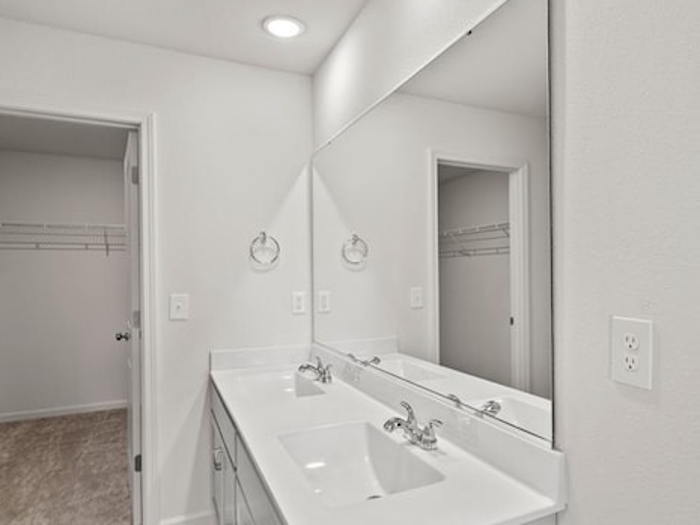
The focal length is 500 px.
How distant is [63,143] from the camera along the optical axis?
4271 mm

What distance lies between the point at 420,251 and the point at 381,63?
29.3 inches

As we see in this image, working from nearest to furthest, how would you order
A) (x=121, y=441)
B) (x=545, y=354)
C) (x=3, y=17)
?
(x=545, y=354), (x=3, y=17), (x=121, y=441)

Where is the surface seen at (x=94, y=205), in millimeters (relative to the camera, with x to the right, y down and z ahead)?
(-2241, -500, 4735)

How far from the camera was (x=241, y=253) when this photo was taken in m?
2.54

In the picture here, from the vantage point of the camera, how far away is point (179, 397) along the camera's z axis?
244cm

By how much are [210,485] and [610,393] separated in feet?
6.94

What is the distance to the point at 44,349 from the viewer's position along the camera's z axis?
15.0 ft

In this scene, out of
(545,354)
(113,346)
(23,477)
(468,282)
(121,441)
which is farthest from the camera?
(113,346)

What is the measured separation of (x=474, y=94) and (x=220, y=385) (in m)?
1.54

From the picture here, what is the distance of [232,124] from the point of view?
255 cm

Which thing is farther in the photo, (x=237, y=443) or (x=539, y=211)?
(x=237, y=443)

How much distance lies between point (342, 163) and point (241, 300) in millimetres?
843

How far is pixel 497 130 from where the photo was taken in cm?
125

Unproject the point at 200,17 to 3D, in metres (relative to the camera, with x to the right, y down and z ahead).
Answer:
(-0.59, -0.99, 2.16)

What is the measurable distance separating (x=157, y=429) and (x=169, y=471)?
0.21m

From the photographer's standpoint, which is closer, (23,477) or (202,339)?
(202,339)

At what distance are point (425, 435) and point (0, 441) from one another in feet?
12.7

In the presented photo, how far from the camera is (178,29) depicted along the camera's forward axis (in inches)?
88.9

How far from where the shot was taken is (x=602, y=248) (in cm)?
94

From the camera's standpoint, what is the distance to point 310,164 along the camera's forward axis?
8.79 ft

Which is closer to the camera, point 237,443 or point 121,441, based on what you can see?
point 237,443

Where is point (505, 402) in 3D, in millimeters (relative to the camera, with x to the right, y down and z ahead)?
(393, 354, 1231)
